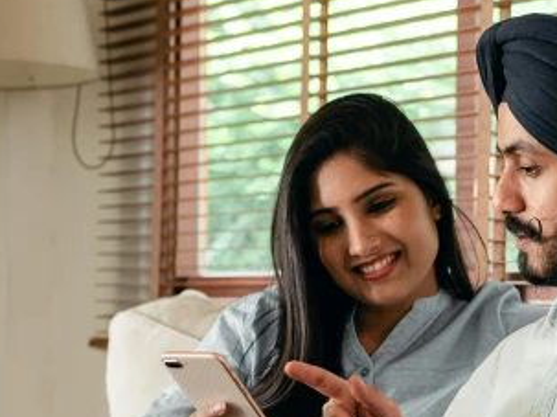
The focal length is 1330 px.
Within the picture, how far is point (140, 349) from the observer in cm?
236

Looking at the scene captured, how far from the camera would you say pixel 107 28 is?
3252 mm

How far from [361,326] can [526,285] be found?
19.6 inches

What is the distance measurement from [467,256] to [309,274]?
1.54 ft

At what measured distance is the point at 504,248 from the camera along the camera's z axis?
2333 mm

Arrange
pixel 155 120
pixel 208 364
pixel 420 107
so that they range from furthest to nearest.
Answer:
pixel 155 120
pixel 420 107
pixel 208 364

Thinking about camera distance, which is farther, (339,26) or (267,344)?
(339,26)

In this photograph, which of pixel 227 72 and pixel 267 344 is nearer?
pixel 267 344

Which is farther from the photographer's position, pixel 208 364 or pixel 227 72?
pixel 227 72

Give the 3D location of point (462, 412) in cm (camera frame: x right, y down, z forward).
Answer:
(22, 25, 160)

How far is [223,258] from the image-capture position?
299 cm

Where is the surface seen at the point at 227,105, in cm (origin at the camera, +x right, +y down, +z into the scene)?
(-11, -22, 294)

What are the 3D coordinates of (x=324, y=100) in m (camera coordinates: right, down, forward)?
(0.09, -0.22, 2.69)

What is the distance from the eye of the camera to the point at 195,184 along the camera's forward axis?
3.05 metres

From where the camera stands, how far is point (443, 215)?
1.97 m

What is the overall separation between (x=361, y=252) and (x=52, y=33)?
1209mm

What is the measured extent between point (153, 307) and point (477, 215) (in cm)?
61

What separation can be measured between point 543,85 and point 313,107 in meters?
1.24

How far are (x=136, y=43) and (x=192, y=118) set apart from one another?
244mm

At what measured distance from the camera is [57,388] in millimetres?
3313

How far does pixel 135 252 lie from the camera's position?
3203 millimetres

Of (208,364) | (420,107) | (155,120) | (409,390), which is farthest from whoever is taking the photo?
(155,120)

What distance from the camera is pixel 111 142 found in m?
3.27
